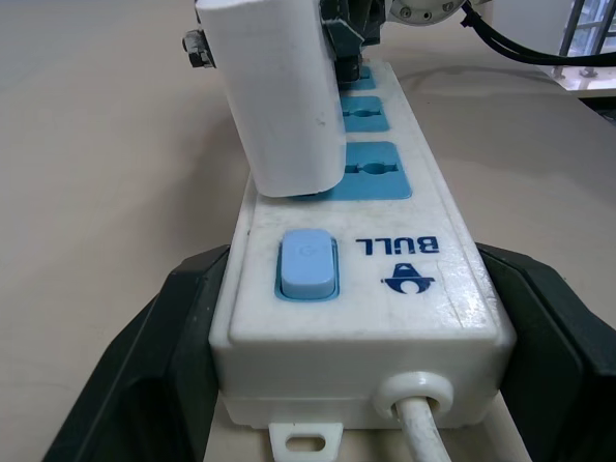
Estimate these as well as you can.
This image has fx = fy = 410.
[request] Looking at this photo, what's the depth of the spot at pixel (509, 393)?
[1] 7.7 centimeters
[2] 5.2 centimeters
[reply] 1
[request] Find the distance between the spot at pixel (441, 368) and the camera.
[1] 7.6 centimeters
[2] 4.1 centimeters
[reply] 1
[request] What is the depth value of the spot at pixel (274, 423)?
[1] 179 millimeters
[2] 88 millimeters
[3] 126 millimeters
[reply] 2
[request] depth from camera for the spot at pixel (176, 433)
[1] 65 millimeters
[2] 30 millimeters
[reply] 1
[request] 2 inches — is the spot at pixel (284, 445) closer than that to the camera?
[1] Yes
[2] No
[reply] 2
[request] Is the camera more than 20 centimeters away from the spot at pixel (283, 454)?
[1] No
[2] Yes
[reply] 1
